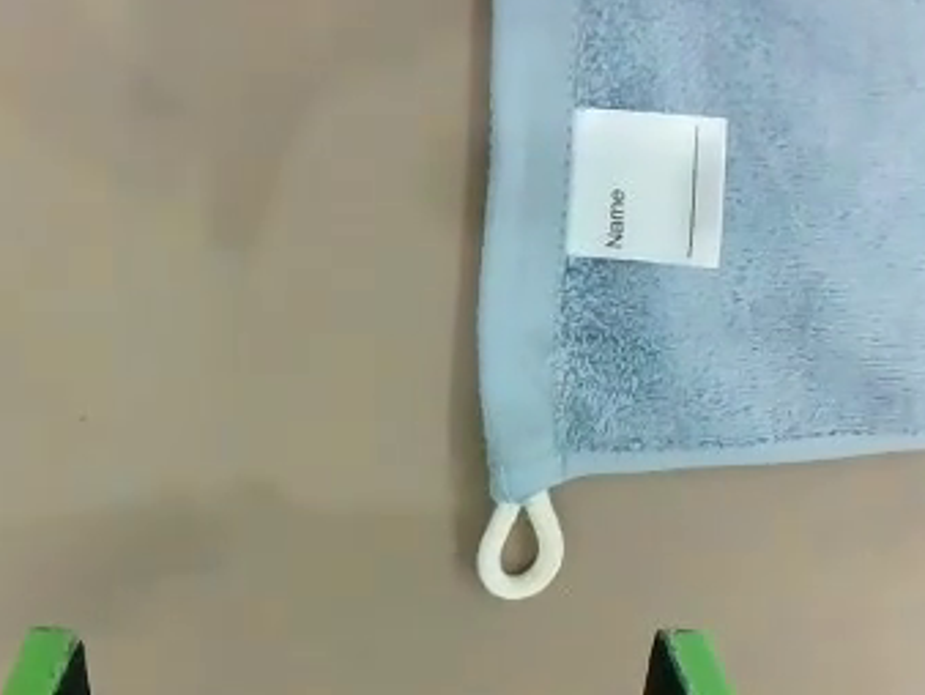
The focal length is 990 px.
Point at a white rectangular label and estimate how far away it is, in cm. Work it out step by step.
Position in the image: (652, 184)
Opposite edges: (641, 261), (652, 113)
Span in pixels = sqrt((652 - 641)^2 + (261 - 113)^2) = 148 px
True span: about 3.2 cm
Depth = focal length * true span / span in pixels = 990 * 3.2 / 148 = 21.4 cm
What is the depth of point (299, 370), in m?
0.212
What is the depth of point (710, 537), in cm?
24.1
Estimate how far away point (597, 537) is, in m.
0.237
